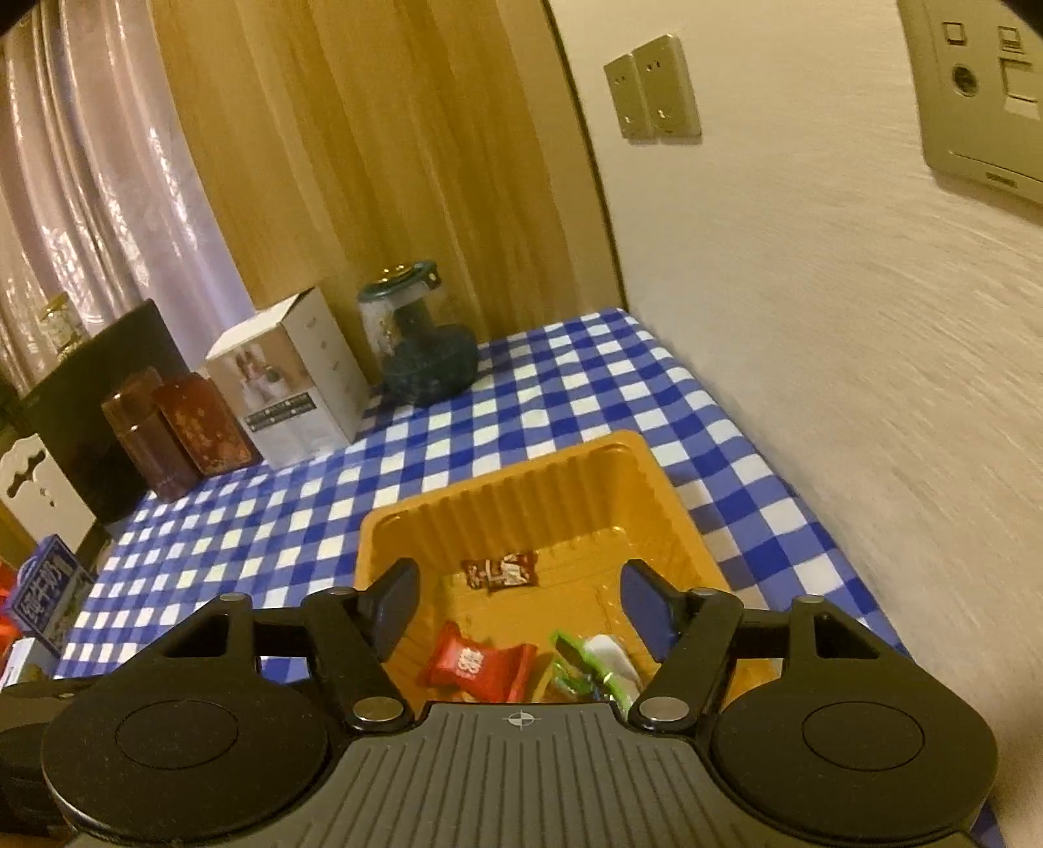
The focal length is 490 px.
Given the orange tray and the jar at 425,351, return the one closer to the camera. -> the orange tray
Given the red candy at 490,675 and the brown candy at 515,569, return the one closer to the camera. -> the red candy
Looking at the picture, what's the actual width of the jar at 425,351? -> 4.3 in
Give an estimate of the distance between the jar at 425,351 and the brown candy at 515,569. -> 12.4 in
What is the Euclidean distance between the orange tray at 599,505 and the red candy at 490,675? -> 6.0 in
